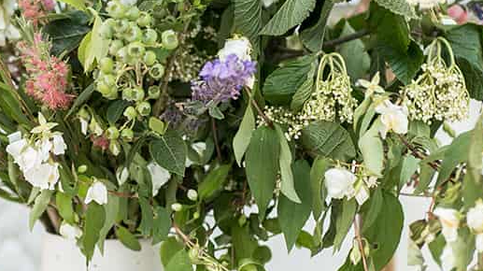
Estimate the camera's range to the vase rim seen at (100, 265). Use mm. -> Its depth is about 1555mm.
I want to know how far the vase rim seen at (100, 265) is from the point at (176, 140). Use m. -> That's roughly 0.132m.
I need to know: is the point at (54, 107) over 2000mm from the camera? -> No.
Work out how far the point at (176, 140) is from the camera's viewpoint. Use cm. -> Approximately 146.0cm.
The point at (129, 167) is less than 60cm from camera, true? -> No.
